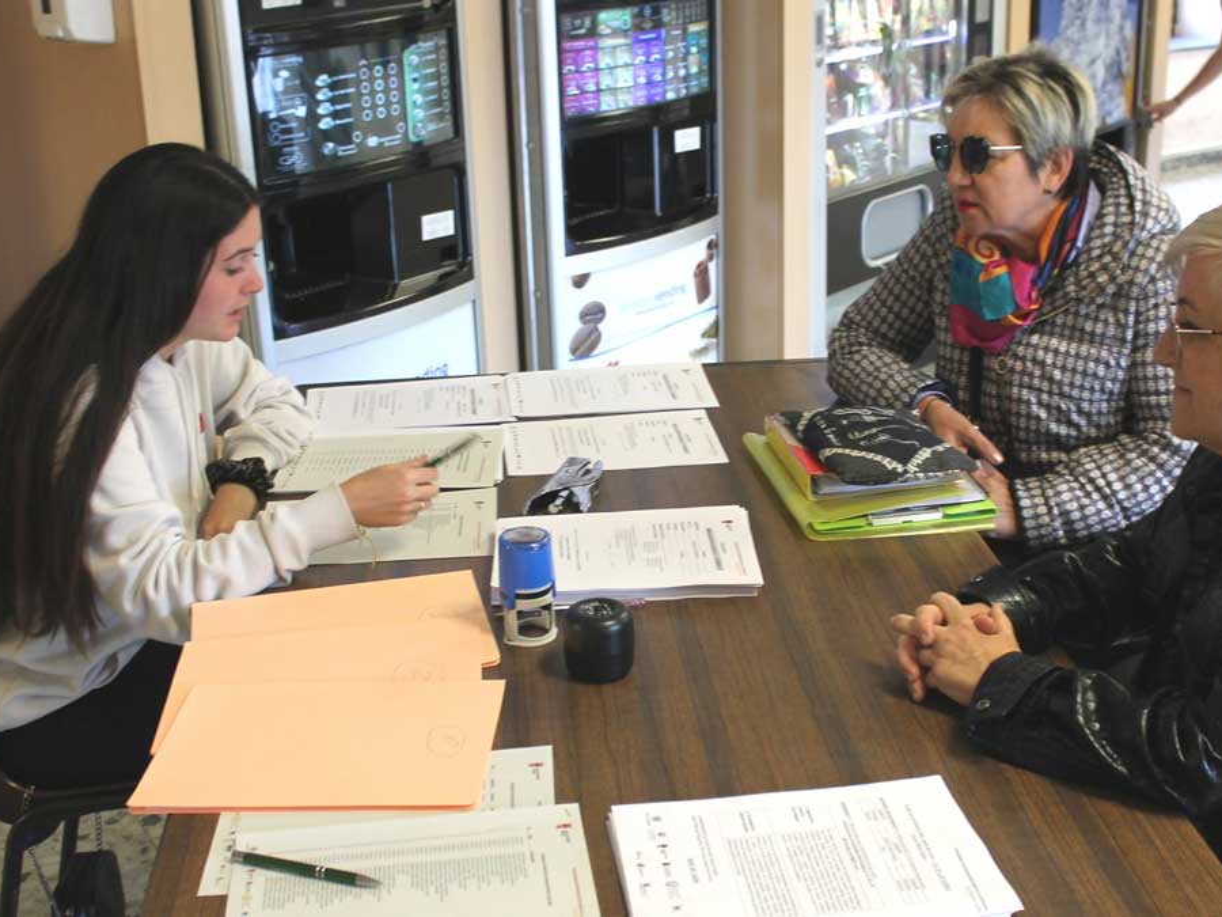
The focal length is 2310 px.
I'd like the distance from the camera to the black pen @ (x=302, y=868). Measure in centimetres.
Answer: It's roughly 196.6 centimetres from the lens.
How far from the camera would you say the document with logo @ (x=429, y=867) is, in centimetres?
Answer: 197.6 centimetres or so.
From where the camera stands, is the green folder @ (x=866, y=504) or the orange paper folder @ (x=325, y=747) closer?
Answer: It looks like the orange paper folder is nearer.
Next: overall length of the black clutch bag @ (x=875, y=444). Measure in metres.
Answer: 0.228 metres.
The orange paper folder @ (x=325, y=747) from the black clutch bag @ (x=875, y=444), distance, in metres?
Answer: Approximately 0.787 metres.
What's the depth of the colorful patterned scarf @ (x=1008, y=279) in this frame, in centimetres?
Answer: Somewhere near 288.0 centimetres.
